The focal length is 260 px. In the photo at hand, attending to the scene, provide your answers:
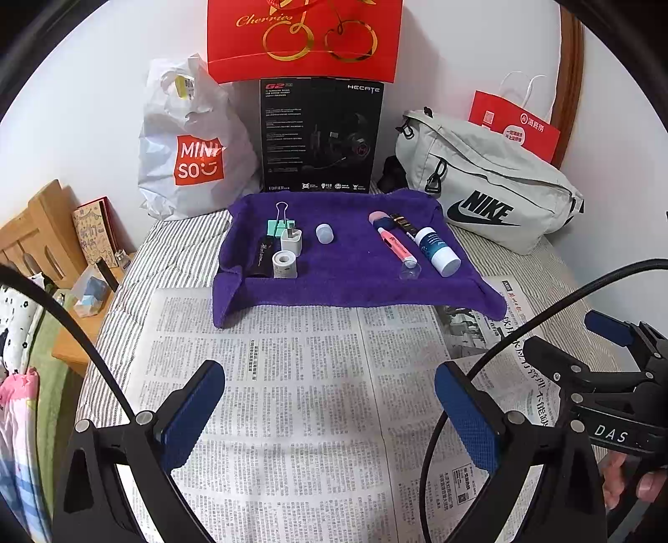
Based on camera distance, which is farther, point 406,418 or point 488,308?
point 488,308

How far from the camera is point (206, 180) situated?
1.172 feet

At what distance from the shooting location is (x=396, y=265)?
35.1 cm

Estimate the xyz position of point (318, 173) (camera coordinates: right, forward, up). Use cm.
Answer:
(-2.2, 45.2, 22.2)

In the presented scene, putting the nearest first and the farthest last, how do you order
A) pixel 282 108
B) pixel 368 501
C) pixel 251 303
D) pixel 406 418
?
pixel 368 501, pixel 406 418, pixel 251 303, pixel 282 108

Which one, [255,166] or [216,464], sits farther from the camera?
[255,166]

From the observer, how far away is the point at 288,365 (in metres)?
0.250

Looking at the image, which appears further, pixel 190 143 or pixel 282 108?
pixel 282 108

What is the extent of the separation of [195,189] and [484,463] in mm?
472

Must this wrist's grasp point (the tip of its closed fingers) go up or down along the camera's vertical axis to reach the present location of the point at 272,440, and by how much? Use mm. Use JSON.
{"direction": "down", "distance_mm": 98}

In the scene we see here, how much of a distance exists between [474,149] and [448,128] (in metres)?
0.067

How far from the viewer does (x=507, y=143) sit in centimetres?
34.4

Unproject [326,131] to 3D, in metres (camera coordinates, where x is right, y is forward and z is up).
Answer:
(-0.007, 0.389, 0.278)

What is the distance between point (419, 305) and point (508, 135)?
452 mm

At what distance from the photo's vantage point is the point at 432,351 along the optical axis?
268mm

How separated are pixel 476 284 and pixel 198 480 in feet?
1.231

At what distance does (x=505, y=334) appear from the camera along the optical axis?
0.282 m

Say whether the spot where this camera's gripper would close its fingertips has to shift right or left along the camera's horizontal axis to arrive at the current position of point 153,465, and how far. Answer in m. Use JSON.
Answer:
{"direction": "left", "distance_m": 0.047}

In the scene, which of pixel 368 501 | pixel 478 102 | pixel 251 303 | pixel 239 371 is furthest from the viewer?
pixel 478 102

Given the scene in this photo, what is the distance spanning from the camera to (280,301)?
29.5 centimetres

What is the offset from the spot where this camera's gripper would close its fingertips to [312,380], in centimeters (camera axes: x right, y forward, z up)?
(-1.7, 10.9, -5.3)

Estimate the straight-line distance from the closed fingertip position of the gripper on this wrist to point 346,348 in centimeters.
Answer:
14.0

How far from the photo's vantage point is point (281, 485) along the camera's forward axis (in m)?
0.168

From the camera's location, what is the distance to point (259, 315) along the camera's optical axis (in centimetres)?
29.0

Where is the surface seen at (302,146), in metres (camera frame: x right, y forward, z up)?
(-0.050, 0.408, 0.259)

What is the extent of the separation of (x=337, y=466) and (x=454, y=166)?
46.2cm

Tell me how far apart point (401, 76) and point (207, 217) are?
0.490 m
